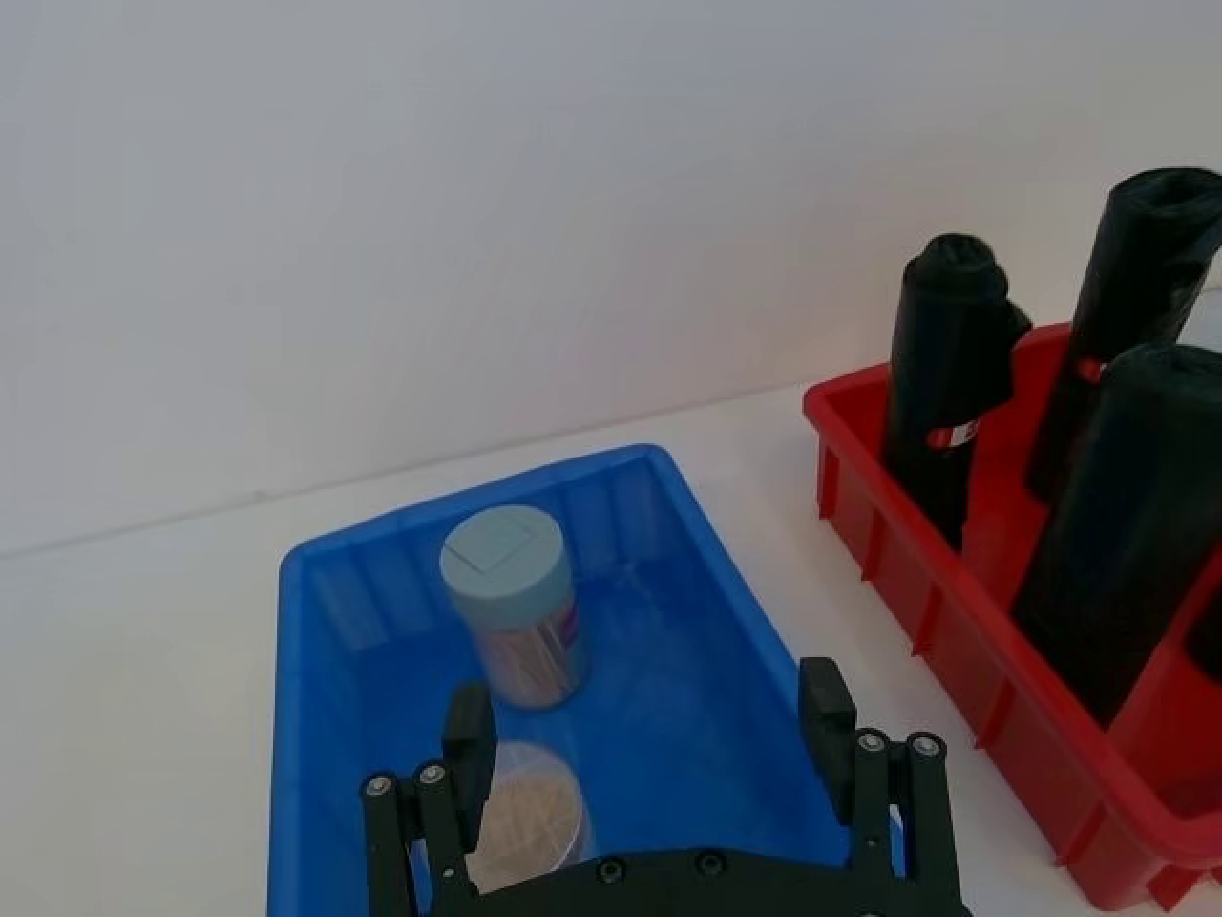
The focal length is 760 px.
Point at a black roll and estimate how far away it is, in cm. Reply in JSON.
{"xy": [957, 323], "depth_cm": 27.3}
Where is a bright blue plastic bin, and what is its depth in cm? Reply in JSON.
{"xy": [676, 736], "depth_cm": 31.1}
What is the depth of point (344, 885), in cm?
24.5
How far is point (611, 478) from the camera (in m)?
0.349
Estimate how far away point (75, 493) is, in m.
0.429
